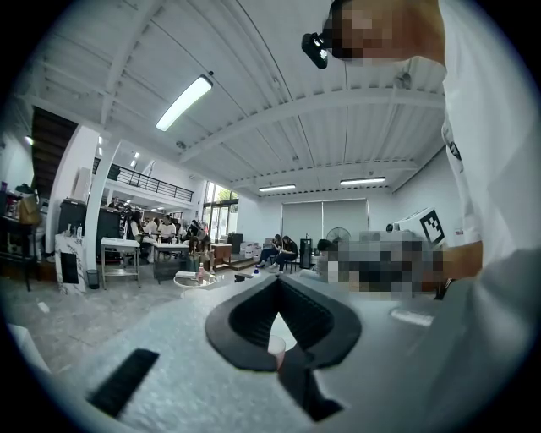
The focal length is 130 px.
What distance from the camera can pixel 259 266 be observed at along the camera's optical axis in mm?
4109

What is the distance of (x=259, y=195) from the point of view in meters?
5.348

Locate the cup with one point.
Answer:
(276,347)

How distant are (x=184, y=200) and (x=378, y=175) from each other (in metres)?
7.776

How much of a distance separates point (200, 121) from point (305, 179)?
3145mm

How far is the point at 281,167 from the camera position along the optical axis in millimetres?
3255

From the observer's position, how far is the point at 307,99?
1.282m

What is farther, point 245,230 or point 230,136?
point 245,230

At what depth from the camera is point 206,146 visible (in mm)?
2103

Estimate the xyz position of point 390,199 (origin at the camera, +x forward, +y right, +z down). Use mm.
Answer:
(3649, 4325, -568)

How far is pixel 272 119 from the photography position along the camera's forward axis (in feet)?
5.023

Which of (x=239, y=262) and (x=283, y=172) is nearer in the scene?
(x=283, y=172)

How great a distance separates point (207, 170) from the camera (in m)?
3.316

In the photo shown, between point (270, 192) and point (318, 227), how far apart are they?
228.1 cm

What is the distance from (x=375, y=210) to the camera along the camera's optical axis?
3.883 metres

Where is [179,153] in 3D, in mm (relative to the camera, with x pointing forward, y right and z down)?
(2522, -2254, -1490)

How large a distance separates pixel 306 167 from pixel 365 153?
4.734 feet

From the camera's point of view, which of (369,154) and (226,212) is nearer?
(369,154)
